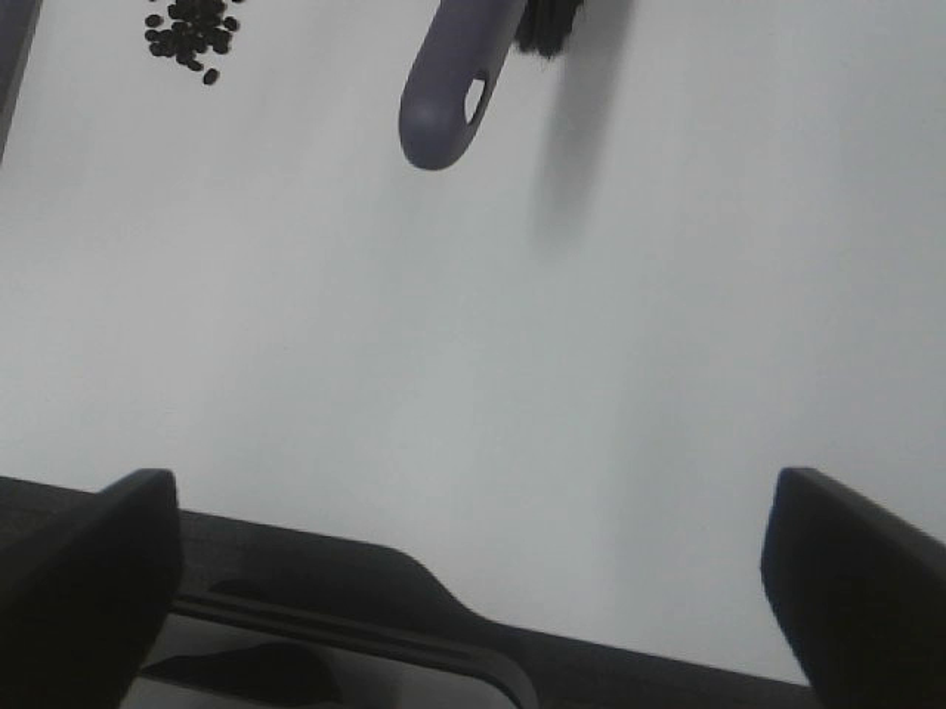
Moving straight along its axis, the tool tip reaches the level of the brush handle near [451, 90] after 6.9 in.
